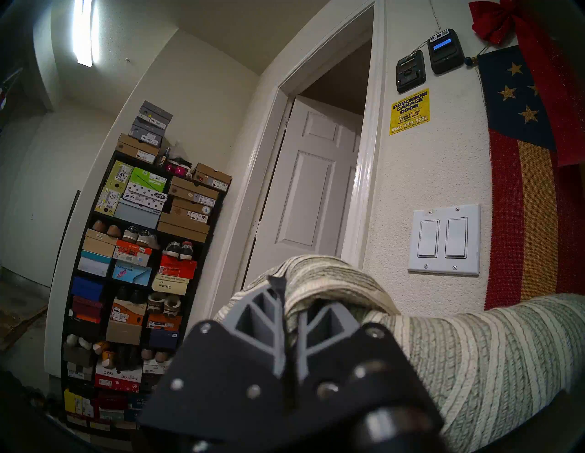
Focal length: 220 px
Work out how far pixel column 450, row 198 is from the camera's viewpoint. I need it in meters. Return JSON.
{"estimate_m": 0.358}
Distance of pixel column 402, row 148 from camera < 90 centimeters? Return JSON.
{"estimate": true}
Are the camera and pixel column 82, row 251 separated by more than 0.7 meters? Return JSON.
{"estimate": true}
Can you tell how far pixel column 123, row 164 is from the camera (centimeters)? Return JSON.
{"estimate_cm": 119.3}
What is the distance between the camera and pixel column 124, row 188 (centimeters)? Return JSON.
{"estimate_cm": 118.0}
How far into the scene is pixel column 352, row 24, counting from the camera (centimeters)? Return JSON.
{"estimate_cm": 89.4}
